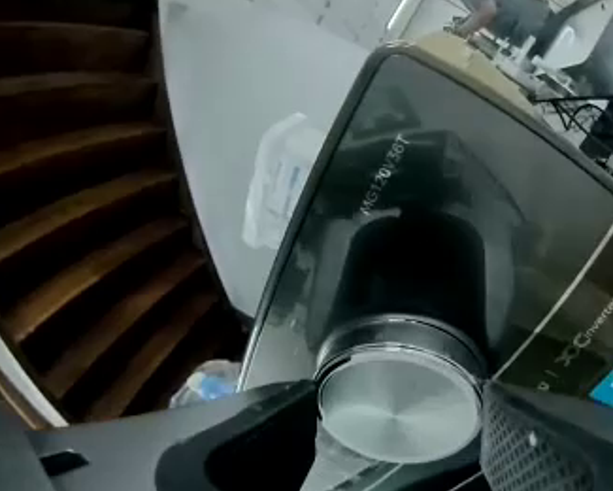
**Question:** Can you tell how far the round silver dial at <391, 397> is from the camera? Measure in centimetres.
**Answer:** 8.2 centimetres

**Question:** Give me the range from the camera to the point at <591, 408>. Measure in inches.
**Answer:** 1.7 inches

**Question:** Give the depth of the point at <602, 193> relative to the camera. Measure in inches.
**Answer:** 2.1 inches

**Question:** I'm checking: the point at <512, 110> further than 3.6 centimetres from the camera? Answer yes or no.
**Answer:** yes

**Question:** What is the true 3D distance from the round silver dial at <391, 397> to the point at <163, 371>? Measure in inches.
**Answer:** 74.0 inches

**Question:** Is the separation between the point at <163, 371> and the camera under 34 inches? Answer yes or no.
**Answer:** no

